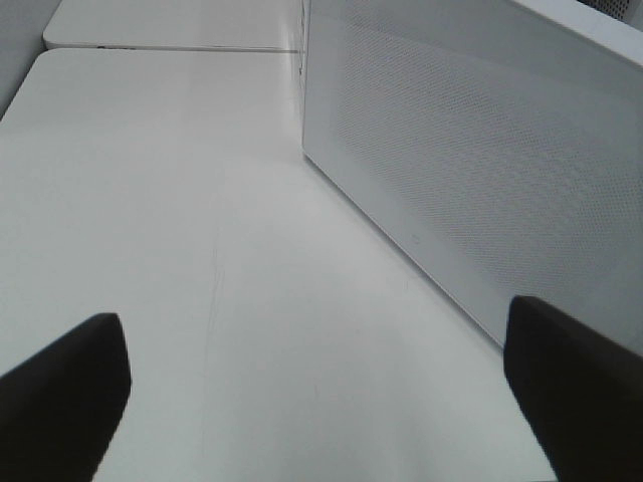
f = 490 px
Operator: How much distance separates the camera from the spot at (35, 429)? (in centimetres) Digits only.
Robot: 8.4
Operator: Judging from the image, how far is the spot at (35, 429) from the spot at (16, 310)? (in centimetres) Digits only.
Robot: 37.3
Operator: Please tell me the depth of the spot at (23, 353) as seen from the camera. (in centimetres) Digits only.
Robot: 37.5
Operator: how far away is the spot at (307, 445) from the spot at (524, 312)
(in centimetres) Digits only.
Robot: 26.9
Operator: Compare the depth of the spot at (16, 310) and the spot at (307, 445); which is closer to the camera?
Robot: spot at (307, 445)
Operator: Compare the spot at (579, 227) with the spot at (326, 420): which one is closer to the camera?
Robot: spot at (579, 227)
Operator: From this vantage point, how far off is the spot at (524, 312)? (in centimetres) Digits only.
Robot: 11.1
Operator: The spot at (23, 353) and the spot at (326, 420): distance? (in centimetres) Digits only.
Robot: 23.1
